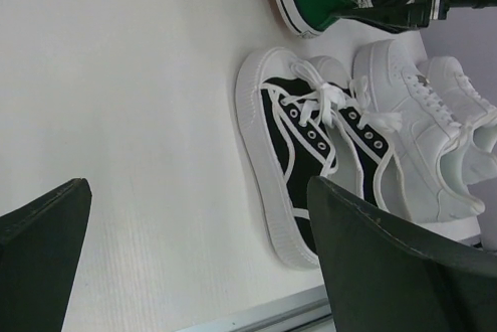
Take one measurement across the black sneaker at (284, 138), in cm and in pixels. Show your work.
Physical span ≈ 20.9 cm
Edge pixels: (272, 242), (295, 55)
Span in pixels = √((295 - 272)² + (242 - 55)²) = 188 px
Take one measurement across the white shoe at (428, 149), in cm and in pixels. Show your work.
Physical span ≈ 26.8 cm
Edge pixels: (384, 41), (457, 218)
Span in pixels = √((457 - 384)² + (218 - 41)²) = 191 px
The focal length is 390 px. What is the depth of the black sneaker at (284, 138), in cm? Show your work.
Distance from the camera = focal length · physical span / span in pixels = 390 · 20.9 / 188 = 43.4 cm
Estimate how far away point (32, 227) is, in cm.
9.9
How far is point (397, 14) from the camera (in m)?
0.378
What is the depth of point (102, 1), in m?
0.382
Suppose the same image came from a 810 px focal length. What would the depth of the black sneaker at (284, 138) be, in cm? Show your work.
Distance from the camera = focal length · physical span / span in pixels = 810 · 20.9 / 188 = 90.0 cm
